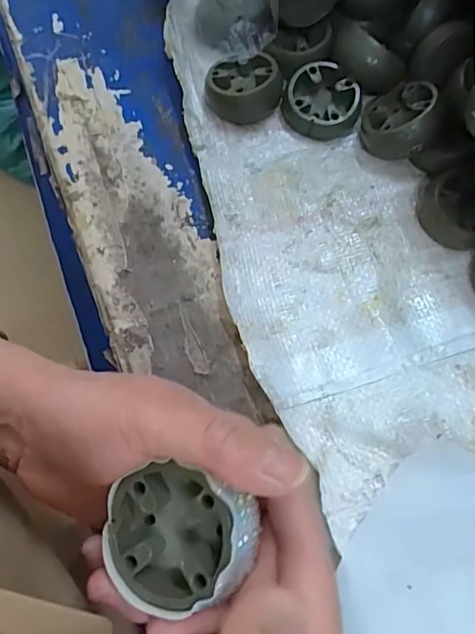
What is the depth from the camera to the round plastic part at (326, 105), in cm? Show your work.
Edges: (281, 102), (362, 101)
True span across the view ≈ 5.6 cm
Span in pixels = √((362 − 281)² + (102 − 101)²) = 81 px
Focal length ≈ 500 px
Depth = focal length × true span / span in pixels = 500 × 5.6 / 81 = 34.6 cm
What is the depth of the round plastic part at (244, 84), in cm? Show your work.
Edges: (204, 88), (282, 88)
True span across the view ≈ 5.5 cm
Span in pixels = 282 − 204 = 78 px
Depth = focal length × true span / span in pixels = 500 × 5.5 / 78 = 35.3 cm
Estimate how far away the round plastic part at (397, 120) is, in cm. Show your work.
Edges: (361, 117), (444, 117)
True span across the view ≈ 5.5 cm
Span in pixels = 444 − 361 = 83 px
Depth = focal length × true span / span in pixels = 500 × 5.5 / 83 = 33.1 cm
